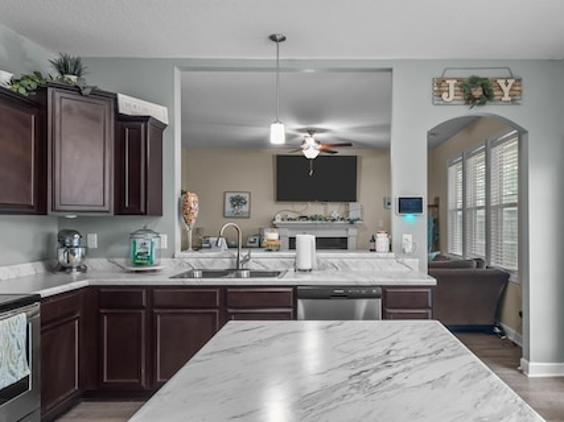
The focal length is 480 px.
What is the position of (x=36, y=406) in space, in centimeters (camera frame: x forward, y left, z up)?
(254, 132, -105)

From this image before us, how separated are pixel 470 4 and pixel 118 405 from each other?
3.55 meters

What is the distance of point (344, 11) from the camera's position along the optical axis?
3.18 metres

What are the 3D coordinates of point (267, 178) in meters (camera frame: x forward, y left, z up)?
(9.29, 0.28, 0.61)

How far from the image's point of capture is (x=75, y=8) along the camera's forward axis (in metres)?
3.15

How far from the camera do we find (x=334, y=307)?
338 centimetres

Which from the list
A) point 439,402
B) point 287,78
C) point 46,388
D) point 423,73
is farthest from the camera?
point 287,78

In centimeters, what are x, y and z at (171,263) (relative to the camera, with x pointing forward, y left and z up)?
(397, 92, -43)

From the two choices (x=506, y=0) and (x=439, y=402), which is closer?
(x=439, y=402)

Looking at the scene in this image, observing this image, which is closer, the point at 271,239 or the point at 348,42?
the point at 348,42

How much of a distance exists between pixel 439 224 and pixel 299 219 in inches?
98.2

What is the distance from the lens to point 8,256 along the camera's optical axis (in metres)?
3.34

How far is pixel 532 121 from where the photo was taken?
13.2ft

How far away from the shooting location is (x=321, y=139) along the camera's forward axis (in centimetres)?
819

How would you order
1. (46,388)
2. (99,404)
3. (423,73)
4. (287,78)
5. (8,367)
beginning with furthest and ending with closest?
(287,78)
(423,73)
(99,404)
(46,388)
(8,367)

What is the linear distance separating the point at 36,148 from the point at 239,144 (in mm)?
5707

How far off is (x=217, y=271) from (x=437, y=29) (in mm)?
2481

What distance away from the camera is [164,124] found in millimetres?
3924

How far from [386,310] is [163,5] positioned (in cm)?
253

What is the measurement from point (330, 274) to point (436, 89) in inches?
70.0

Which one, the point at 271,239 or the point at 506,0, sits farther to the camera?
the point at 271,239

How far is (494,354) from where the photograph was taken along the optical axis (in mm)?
4577

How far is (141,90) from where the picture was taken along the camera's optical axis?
13.3ft
